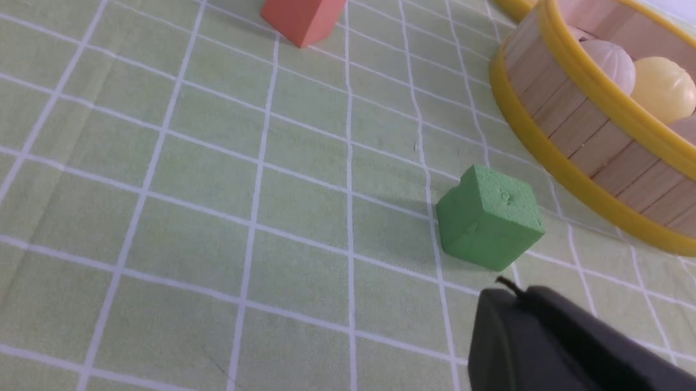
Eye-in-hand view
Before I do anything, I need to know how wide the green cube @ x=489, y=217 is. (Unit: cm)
5.1

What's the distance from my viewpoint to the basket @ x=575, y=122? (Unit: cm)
36.4

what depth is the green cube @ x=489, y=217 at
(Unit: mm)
269

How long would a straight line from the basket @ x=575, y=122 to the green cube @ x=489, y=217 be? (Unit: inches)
5.5

